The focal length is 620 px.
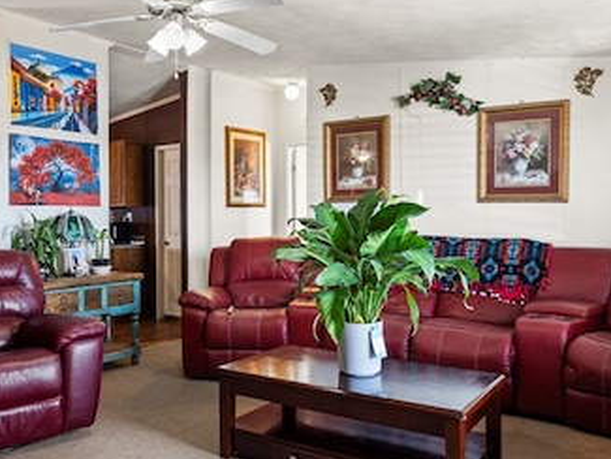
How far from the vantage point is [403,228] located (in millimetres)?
2831

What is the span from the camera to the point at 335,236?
2909 millimetres

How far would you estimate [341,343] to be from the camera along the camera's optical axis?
291 centimetres

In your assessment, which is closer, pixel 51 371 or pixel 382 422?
pixel 382 422

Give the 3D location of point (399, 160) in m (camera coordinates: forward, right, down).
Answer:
(5.33, 0.79, -0.59)

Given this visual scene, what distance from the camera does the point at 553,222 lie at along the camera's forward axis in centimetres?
481

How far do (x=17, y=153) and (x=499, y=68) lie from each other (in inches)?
147

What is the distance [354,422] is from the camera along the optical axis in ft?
10.3

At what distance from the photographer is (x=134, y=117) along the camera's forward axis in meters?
6.95

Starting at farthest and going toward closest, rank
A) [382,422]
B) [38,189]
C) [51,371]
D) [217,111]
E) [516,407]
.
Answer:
[217,111], [38,189], [516,407], [51,371], [382,422]

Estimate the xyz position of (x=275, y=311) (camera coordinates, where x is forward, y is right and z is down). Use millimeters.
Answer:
(4542, -228, 596)

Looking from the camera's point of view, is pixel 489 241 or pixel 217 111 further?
pixel 217 111

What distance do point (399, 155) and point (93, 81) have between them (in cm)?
263

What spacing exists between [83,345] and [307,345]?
66.9 inches

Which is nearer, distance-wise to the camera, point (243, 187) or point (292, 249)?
point (292, 249)

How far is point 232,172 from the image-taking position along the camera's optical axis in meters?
6.27

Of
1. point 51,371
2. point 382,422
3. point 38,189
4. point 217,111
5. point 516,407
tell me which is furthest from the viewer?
point 217,111

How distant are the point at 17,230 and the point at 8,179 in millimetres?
379

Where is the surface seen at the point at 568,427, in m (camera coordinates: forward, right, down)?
(3.62, 1.45, 1.10)

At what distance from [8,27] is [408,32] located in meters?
2.85

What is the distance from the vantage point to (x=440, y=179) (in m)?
5.19

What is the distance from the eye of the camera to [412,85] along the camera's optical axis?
17.2 feet

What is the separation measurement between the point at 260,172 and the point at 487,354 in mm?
3527
